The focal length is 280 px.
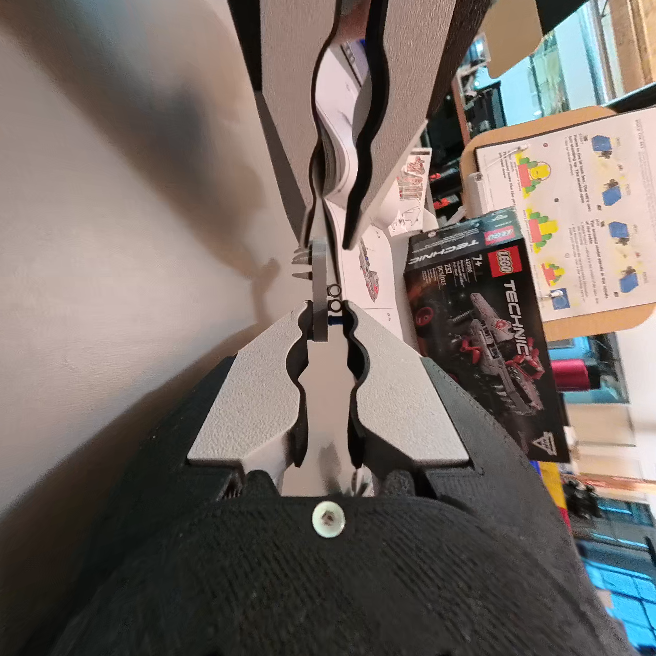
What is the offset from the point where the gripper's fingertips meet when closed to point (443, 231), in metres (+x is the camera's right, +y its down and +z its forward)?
(0.168, -0.126, 0.248)

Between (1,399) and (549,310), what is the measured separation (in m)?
0.557

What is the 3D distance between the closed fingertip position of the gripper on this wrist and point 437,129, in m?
1.985

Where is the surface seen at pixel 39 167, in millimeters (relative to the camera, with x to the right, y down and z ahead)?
(-96, -53, 91)

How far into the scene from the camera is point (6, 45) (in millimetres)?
89

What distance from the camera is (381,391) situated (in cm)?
8.1

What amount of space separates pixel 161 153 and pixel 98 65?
34 mm

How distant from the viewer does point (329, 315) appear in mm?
150

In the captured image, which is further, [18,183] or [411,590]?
[18,183]

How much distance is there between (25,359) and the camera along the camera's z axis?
0.082m

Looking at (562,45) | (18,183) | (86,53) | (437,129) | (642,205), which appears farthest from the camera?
(562,45)

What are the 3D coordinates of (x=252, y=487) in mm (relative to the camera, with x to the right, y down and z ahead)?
(-16, 33, 57)

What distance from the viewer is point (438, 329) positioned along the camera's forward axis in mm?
369

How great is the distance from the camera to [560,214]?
1.381 ft

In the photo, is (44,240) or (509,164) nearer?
(44,240)

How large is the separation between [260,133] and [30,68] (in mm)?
116

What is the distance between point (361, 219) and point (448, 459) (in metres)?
0.111

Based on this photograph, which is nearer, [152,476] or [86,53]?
[152,476]

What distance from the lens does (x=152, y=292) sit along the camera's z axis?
0.113 metres

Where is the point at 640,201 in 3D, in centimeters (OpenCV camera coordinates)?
(46.4, -18.8, 40.9)

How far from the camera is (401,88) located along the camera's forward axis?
0.348 feet

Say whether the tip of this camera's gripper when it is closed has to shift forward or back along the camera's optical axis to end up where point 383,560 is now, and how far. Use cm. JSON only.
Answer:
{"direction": "back", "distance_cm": 10.8}

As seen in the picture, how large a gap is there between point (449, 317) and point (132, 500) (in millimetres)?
366

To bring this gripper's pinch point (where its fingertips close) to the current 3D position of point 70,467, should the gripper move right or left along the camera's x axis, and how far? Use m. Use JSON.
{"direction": "left", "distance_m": 0.080}

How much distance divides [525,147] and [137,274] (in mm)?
553

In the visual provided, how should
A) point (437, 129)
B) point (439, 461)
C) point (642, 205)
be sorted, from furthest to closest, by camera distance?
1. point (437, 129)
2. point (642, 205)
3. point (439, 461)

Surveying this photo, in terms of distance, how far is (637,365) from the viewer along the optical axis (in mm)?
4949
